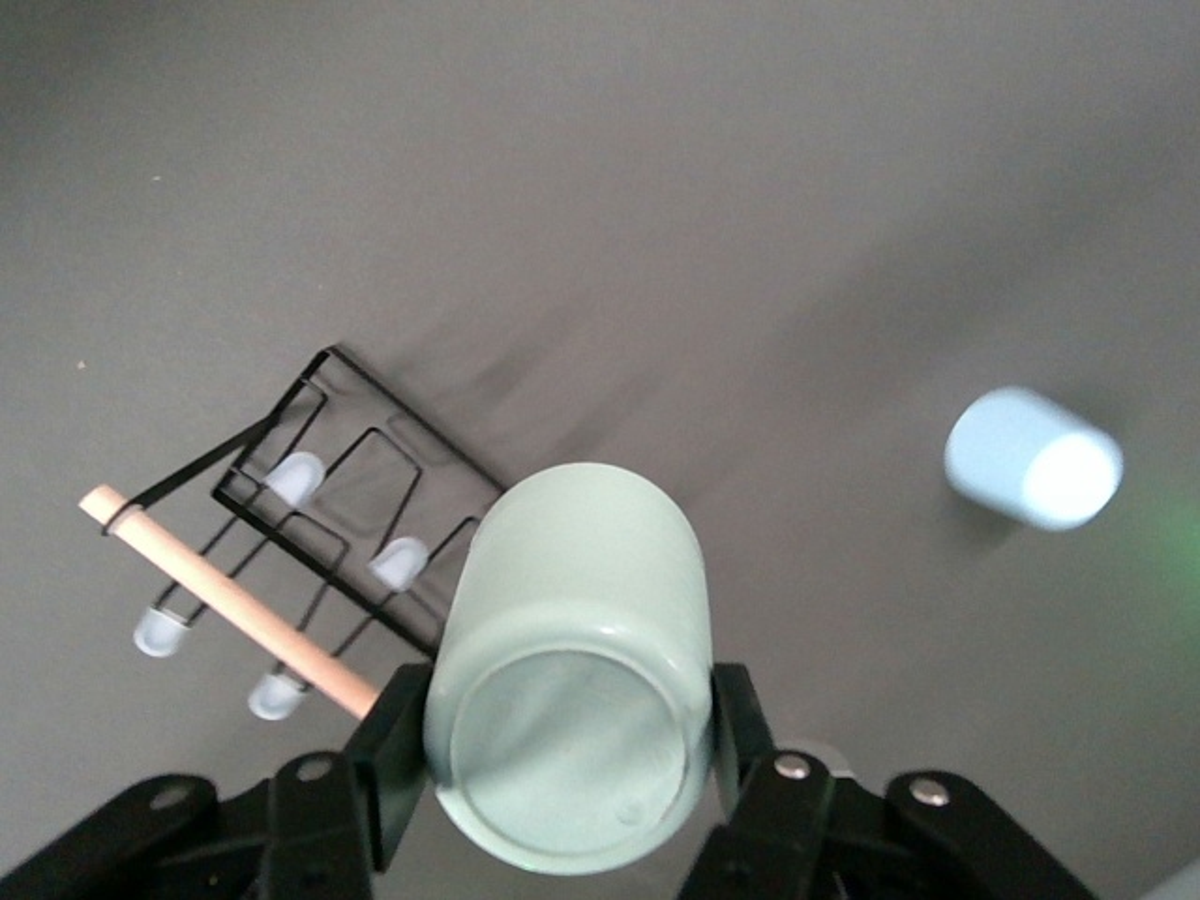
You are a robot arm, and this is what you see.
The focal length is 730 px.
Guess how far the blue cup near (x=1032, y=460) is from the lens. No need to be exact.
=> 43 centimeters
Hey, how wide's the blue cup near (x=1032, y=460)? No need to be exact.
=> 10 centimeters
